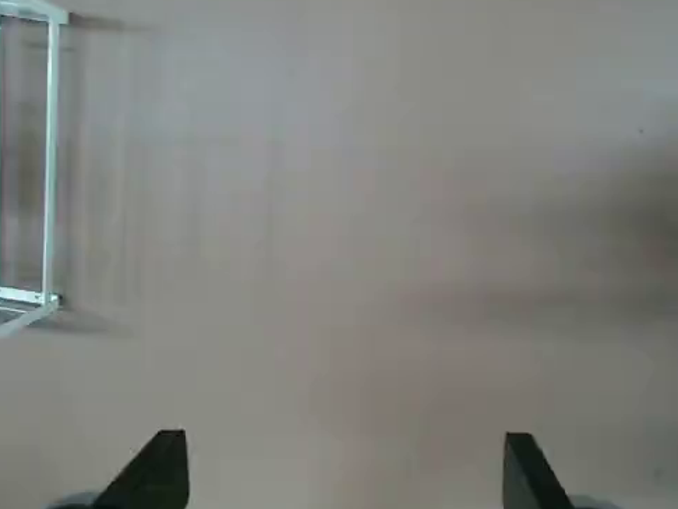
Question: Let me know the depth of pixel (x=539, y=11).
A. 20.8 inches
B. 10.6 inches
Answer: A.

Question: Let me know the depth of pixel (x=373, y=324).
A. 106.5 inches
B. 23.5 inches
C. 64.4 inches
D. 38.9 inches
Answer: B.

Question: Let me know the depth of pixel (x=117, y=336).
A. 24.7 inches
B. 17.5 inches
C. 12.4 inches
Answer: A.

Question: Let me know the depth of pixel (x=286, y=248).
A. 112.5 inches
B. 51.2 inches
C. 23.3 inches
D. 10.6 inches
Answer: C.

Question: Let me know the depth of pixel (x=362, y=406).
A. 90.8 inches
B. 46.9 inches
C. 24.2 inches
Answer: C.

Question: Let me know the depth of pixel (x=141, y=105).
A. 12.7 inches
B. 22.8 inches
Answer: B.

